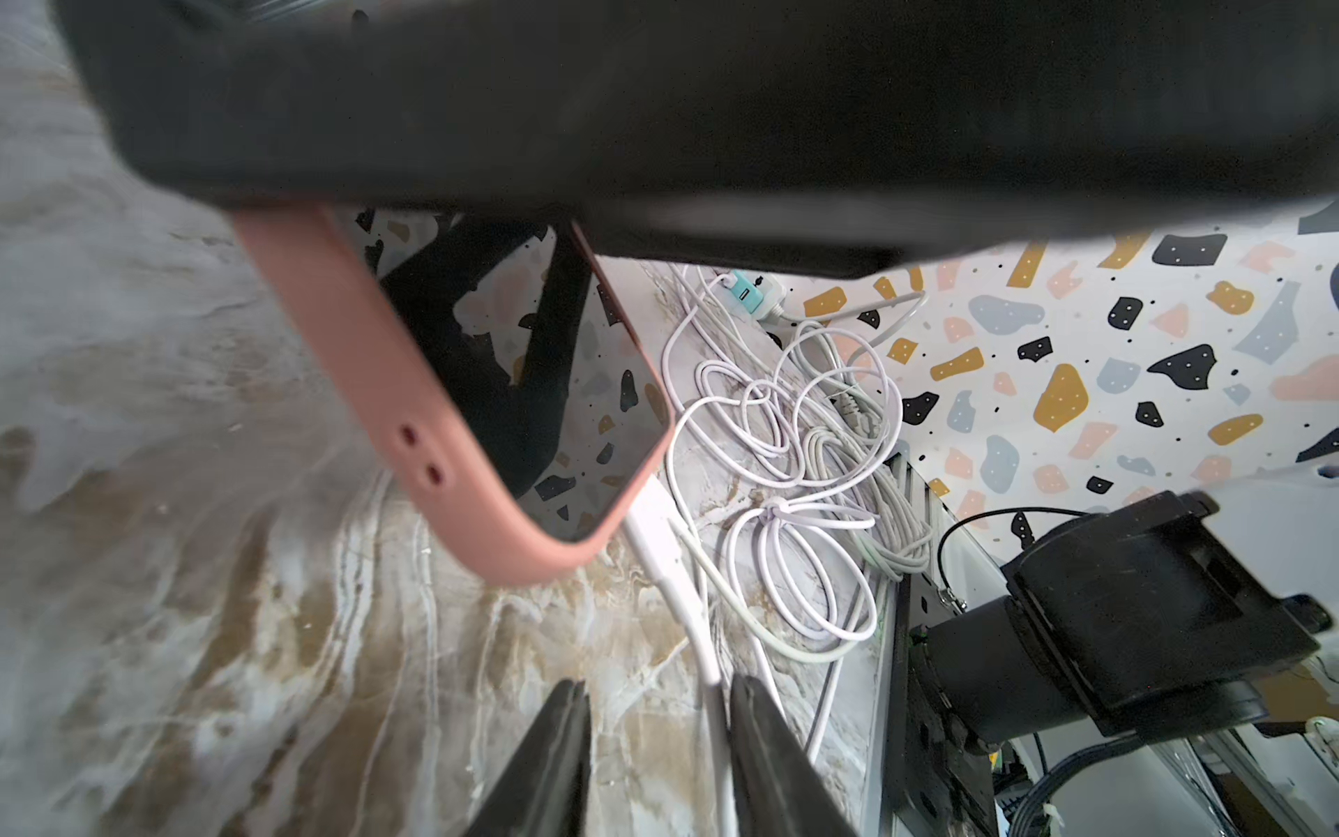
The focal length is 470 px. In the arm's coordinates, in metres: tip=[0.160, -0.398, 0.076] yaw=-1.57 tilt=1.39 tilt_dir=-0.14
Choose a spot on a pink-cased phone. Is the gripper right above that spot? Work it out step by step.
Pink-cased phone: pixel (337, 306)
Going straight down, the gripper lands at: (519, 786)
Gap right in the image ≈ -0.073 m
Gap up in the image ≈ 0.002 m
Image right, in the arm's axes = (cos(yaw), sin(yaw)) = (cos(-1.57), sin(-1.57)) = (0.001, -1.000)
Image up, in the arm's axes = (-sin(yaw), cos(yaw)) = (1.000, 0.001)
Move = gap right × image right + gap up × image up = -0.073 × (0.001, -1.000) + 0.002 × (1.000, 0.001) = (0.002, 0.073) m
Goal = tip + move = (0.160, -0.398) + (0.002, 0.073) = (0.162, -0.325) m
Distance to move = √(0.002² + 0.073²) = 0.073 m
Lined up (within 0.02 m)? 0.073 ≥ 0.02, so no
